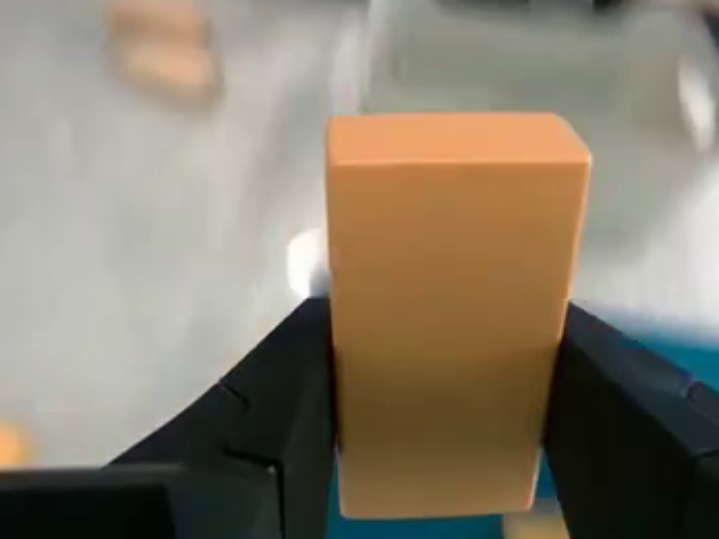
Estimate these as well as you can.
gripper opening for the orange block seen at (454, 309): 2.9 centimeters.
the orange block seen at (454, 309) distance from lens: 8.3 centimeters.
